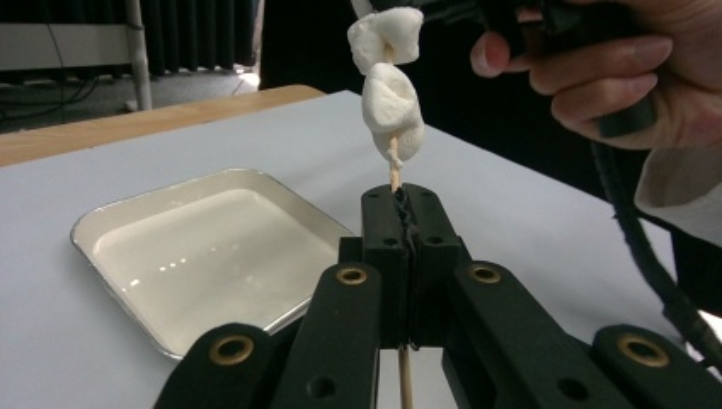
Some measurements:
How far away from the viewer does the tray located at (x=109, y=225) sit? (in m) 0.257 metres
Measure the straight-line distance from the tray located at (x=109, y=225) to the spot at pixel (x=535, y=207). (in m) 0.425 metres
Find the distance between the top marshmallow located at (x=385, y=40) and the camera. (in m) 0.112 metres
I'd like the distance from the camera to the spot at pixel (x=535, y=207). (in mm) 439 millimetres
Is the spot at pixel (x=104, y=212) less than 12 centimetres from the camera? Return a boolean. False
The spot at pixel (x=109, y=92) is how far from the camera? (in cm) 176.5 centimetres
